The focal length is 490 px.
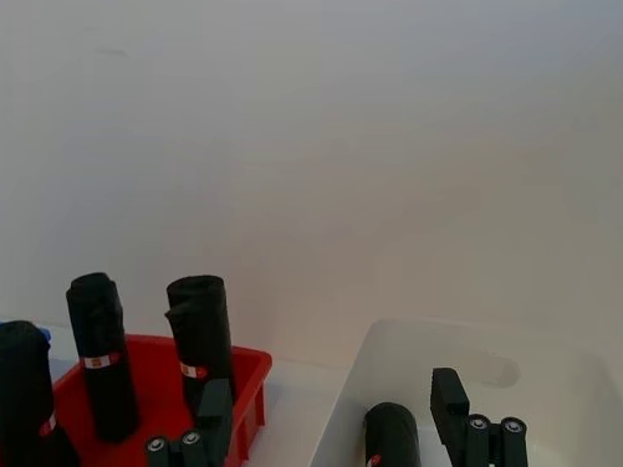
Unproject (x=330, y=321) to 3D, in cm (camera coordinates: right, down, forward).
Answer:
(2.1, 10.0, 55.8)

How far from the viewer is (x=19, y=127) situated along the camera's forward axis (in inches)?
22.79

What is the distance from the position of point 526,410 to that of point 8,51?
2.153 feet

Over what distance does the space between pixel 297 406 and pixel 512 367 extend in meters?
0.217

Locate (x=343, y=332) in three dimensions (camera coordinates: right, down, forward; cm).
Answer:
(3.7, 11.3, 55.8)

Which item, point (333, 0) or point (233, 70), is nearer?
point (333, 0)

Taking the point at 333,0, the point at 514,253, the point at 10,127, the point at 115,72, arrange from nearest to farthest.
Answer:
the point at 333,0 → the point at 514,253 → the point at 115,72 → the point at 10,127

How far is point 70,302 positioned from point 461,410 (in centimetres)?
36.2

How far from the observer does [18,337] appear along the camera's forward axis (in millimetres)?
328

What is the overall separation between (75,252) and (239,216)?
234 millimetres

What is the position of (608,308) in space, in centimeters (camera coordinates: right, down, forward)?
(29.2, 7.4, 47.1)

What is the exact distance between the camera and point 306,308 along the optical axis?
1.836ft

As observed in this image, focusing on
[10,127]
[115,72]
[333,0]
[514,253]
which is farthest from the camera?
[10,127]

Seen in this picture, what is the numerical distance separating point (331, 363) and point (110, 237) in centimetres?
30.7

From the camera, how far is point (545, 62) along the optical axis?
0.418 m

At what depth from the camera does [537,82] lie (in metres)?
0.425

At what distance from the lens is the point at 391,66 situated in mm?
452

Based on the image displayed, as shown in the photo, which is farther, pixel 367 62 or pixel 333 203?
pixel 333 203

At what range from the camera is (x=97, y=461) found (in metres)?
0.435

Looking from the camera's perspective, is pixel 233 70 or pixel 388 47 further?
pixel 233 70

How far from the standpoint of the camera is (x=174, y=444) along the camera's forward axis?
5.42 inches

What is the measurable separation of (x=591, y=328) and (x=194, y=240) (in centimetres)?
43.3

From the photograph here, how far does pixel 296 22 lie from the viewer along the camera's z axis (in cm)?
46.2
